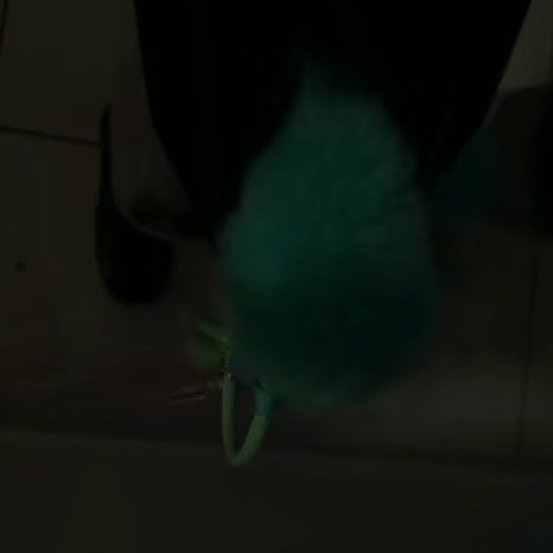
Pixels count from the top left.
Question: Measure the width of the green fluffy keychain located at <336, 288> from the image. [cm]
Answer: About 2.5 centimetres across.

Question: What's the real length of the green fluffy keychain located at <336, 288>, longest dimension, in cm?
Answer: Somewhere around 3.5 centimetres.

Question: What's the camera depth reading for the green fluffy keychain located at <336, 288>, in cm?
Answer: It's 7.2 centimetres away.

